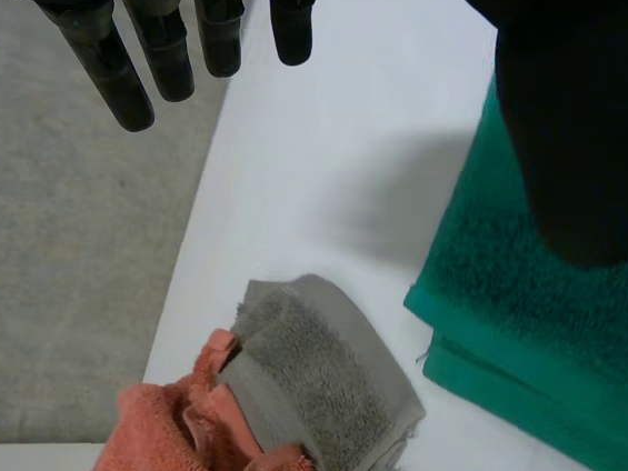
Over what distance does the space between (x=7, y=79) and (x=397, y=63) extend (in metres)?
0.468

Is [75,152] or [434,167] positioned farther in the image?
[75,152]

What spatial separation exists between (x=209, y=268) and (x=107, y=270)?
186mm

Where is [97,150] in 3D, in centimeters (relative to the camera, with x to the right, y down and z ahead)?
(-28.0, -11.0, 55.4)

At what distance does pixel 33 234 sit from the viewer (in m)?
0.534

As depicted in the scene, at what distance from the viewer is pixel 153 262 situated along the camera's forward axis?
0.613 metres

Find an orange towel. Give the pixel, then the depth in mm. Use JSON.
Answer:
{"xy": [172, 447], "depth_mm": 229}

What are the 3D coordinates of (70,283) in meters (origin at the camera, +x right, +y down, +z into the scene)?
(-0.319, 0.063, 0.564)

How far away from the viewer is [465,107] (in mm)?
227

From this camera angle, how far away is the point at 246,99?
0.536 metres

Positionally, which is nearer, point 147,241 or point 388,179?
point 388,179

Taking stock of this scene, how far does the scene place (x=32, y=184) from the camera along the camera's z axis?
1.720ft

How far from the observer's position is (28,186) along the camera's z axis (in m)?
0.523

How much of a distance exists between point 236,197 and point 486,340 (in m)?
0.344

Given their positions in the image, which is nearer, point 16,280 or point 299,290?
point 299,290

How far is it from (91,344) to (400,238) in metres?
0.515

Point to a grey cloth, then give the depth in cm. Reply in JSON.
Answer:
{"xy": [321, 374], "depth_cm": 24.8}

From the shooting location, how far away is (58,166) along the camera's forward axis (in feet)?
1.757

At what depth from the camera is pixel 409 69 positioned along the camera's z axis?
0.273 meters
